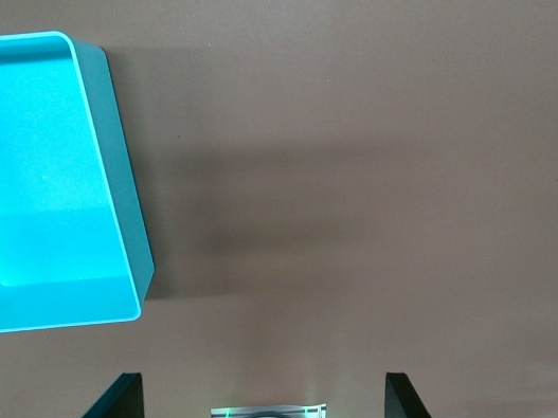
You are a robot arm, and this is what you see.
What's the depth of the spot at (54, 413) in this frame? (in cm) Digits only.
68.1
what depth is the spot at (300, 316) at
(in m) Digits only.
0.621
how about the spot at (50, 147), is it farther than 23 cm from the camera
yes
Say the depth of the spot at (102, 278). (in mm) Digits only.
589
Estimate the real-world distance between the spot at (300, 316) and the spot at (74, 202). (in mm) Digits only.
356
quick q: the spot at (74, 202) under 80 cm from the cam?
yes
